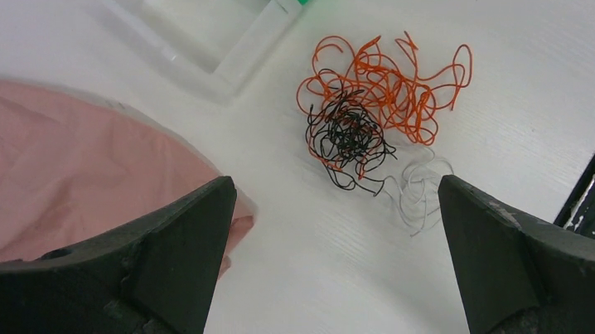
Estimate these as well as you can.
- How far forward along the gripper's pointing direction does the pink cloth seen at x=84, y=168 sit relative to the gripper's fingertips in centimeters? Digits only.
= 11.8
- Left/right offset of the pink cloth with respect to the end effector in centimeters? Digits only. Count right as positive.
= -24.8
